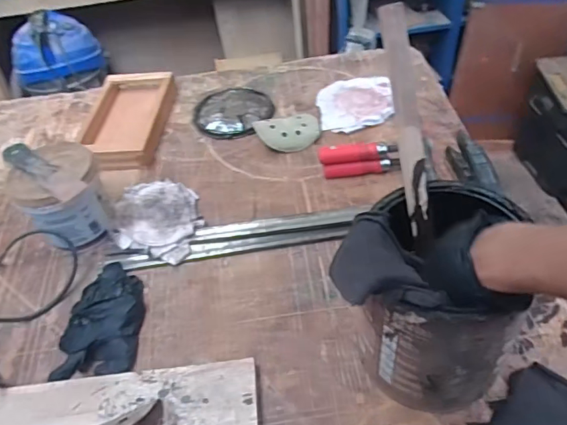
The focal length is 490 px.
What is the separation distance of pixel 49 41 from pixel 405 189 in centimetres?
168.6

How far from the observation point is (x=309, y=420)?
548 mm

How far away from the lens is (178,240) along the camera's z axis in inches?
28.42

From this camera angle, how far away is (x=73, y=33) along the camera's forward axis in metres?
1.822

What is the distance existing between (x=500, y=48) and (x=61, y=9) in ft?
5.549

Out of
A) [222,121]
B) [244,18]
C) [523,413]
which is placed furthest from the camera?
[244,18]

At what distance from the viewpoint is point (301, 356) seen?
600mm

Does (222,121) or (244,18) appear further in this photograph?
(244,18)

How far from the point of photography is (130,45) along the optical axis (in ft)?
7.470

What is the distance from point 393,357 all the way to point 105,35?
2129mm

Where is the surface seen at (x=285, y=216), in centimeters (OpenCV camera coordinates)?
(0.3, 0.7, 73.5)

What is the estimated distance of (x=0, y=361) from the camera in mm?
632

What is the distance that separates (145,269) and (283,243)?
7.93 inches

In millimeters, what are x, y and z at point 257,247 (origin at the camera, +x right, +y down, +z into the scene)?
(-39, 50, 716)

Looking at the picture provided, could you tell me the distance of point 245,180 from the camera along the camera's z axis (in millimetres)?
814

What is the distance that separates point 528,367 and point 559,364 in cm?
3.7

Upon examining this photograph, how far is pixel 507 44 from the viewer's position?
74.62 inches

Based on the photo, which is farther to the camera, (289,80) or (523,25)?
(523,25)

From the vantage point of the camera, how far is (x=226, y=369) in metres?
0.577

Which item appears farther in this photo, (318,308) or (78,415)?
(318,308)

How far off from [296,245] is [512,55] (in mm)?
1616

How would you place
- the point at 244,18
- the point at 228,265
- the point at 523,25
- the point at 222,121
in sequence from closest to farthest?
the point at 228,265 < the point at 222,121 < the point at 523,25 < the point at 244,18

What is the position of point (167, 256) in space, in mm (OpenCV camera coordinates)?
(-168, 63, 710)
